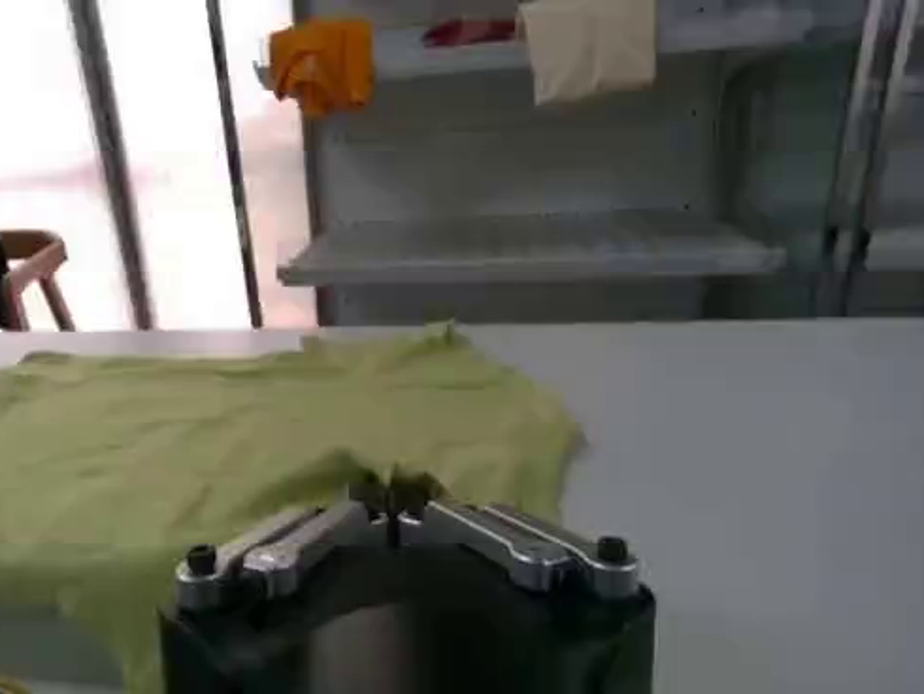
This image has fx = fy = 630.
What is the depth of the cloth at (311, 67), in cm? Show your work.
True size: about 18.2 cm
Opposite edges: (270, 67), (372, 67)
Size in pixels = 372 - 270 = 102 px
Depth = focal length * true size / size in pixels = 630 * 18.2 / 102 = 112.4 cm
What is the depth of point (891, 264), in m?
1.012
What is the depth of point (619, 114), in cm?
134.6
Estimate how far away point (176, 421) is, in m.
0.481
